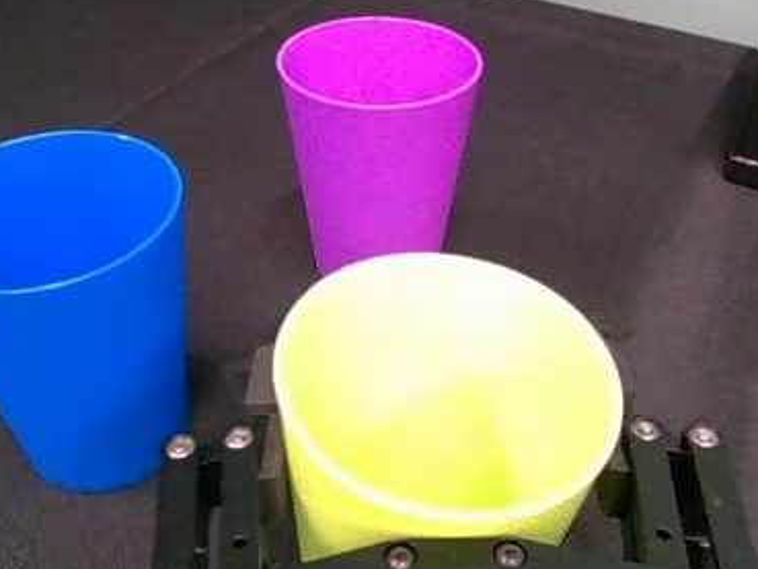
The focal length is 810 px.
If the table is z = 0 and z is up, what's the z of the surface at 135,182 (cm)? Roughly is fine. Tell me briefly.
Relative to the table, the height of the surface at 135,182 is 7 centimetres.
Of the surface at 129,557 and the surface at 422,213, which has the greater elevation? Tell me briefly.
The one that's higher is the surface at 422,213.
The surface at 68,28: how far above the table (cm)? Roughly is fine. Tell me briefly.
The surface at 68,28 is 0 centimetres above the table.
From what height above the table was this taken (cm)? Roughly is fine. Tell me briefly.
The lens's height over the table is 19 centimetres.
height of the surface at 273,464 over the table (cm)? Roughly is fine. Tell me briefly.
Relative to the table, the height of the surface at 273,464 is 7 centimetres.
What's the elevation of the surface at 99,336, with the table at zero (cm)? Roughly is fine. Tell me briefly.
Relative to the table, the height of the surface at 99,336 is 6 centimetres.
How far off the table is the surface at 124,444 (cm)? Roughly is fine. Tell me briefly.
Relative to the table, the height of the surface at 124,444 is 2 centimetres.
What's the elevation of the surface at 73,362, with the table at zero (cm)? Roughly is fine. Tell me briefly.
The surface at 73,362 is 6 centimetres above the table.
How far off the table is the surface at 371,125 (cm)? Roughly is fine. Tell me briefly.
The surface at 371,125 is 7 centimetres above the table.
